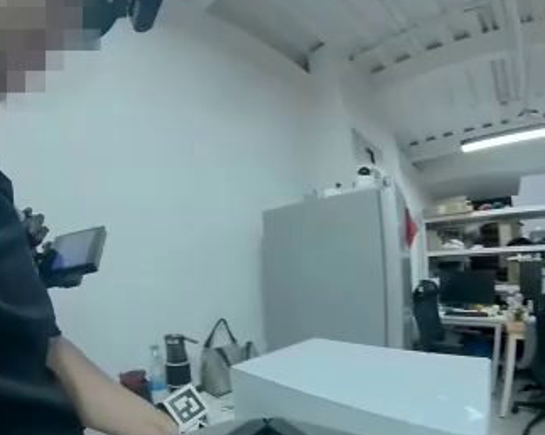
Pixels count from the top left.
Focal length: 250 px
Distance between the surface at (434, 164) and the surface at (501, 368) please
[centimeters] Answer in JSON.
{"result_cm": 271.8}
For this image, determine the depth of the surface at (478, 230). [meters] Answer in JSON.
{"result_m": 2.981}
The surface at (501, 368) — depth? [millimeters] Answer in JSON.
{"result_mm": 1812}
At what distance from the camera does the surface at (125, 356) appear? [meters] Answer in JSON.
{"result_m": 0.716}
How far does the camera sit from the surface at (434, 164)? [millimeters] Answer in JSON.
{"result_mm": 3344}
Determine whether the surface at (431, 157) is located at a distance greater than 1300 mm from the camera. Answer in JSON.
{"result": true}
